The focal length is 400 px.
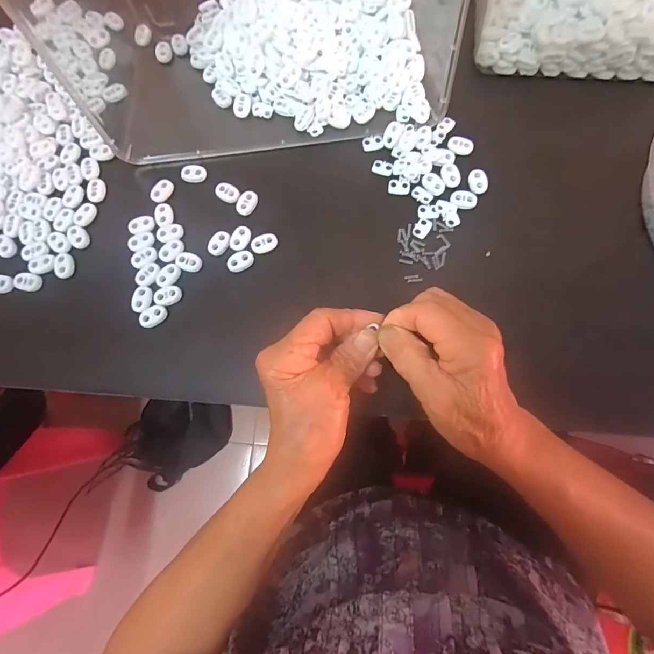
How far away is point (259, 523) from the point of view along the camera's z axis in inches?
10.02

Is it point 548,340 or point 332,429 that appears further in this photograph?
point 548,340

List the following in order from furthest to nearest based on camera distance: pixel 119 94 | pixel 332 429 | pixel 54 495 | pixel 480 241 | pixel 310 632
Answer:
pixel 54 495
pixel 119 94
pixel 480 241
pixel 310 632
pixel 332 429

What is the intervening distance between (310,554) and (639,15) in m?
0.547

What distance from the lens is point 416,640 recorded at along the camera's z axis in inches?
9.88

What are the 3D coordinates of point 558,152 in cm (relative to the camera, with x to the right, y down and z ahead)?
(20.5, -15.4, 33.5)

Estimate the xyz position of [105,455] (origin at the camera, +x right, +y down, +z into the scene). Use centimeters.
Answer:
(-52.9, 30.8, 99.0)

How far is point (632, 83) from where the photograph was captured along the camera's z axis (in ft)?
1.157

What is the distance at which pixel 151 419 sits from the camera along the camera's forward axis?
3.480 ft

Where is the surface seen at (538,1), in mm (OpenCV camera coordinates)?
(188, -289, 335)

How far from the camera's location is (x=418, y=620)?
0.261m

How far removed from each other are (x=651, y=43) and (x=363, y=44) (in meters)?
0.241

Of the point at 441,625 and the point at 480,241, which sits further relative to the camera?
the point at 480,241

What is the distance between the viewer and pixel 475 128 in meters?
0.353

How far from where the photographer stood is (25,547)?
2.756 feet

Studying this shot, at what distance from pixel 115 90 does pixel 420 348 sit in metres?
0.390

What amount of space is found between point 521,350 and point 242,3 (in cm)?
40.9

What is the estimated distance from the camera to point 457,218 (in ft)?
1.102

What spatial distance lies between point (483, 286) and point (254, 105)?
0.269 m

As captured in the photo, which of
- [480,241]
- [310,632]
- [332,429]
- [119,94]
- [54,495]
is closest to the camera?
[332,429]

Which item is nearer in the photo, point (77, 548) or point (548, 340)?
point (548, 340)

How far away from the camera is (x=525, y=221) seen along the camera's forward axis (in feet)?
1.094

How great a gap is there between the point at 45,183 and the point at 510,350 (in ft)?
1.459
